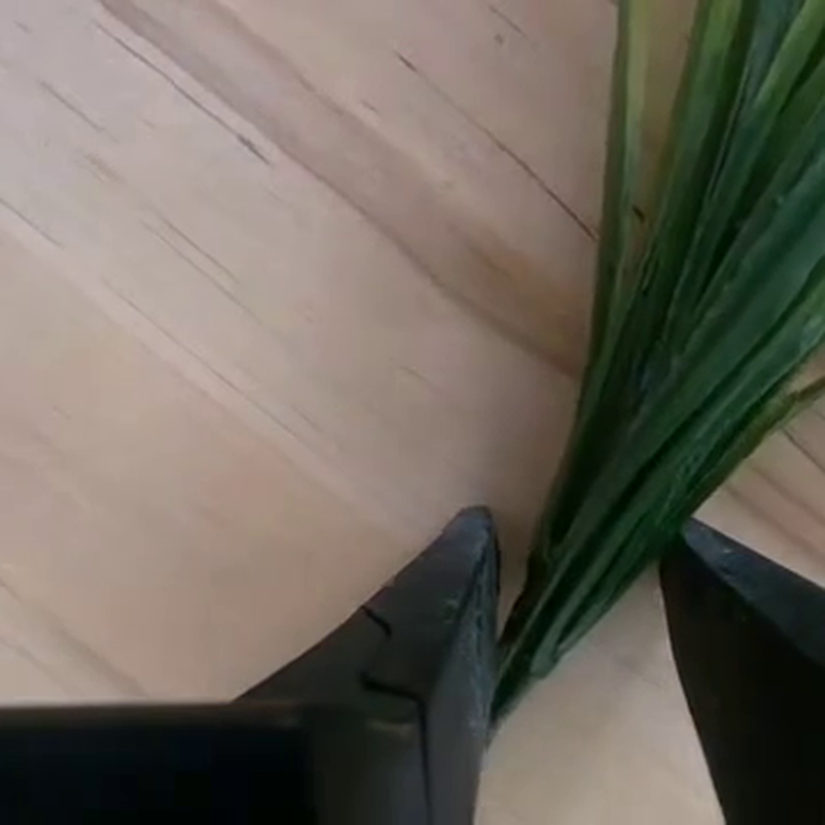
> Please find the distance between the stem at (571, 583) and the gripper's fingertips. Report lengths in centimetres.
Approximately 1.5 centimeters
